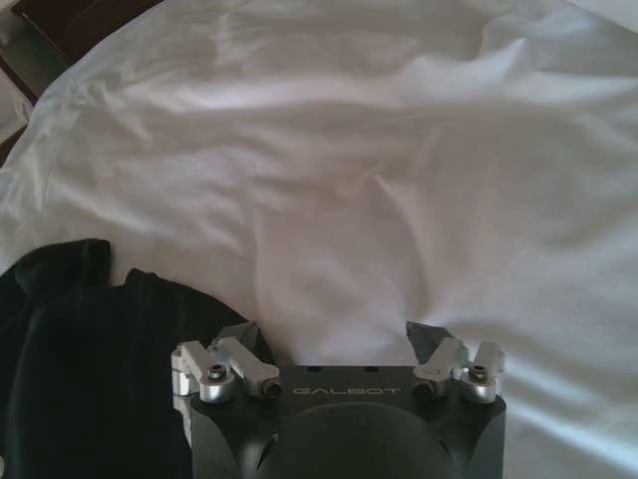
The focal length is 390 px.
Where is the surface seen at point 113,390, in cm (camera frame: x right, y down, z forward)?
(-14.7, 10.9, 28.5)

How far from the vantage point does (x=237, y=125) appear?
468 mm

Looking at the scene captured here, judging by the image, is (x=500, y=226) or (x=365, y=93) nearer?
(x=500, y=226)

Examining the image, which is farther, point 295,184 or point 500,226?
point 295,184

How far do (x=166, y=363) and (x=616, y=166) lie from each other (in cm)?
31.0

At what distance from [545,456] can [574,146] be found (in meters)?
0.171

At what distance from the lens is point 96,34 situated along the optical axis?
8.275 feet

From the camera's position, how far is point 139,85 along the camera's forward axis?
28.88 inches

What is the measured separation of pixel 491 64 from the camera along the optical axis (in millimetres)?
293

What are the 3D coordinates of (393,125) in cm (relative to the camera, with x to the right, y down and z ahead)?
(6.7, -9.9, 33.0)

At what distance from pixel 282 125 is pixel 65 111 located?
81.3cm

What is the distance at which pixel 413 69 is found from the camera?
0.338 metres

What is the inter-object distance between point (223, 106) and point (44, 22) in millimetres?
2779

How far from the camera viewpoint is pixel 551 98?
25.4cm

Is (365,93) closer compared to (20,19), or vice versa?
(365,93)

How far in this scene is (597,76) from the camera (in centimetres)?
24.2

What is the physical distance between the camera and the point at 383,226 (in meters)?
0.268

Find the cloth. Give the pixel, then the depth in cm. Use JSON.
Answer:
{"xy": [91, 360], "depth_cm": 30.3}
